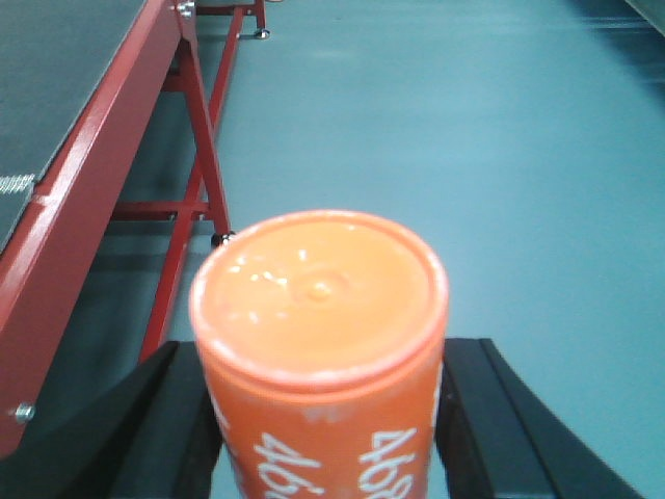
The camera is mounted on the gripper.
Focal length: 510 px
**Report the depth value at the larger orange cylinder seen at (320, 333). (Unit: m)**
0.10 meters.

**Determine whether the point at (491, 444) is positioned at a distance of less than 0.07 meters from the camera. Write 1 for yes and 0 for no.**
0

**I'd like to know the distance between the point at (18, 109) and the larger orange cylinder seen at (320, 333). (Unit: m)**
About 0.75 meters.

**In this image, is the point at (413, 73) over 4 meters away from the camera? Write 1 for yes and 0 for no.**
0

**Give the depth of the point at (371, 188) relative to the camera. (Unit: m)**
Depth: 1.71 meters.

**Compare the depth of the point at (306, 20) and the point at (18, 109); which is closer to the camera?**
I'd say the point at (18, 109).

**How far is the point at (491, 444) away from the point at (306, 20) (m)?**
About 2.64 meters apart.

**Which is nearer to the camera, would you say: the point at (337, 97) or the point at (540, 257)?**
That would be the point at (540, 257).

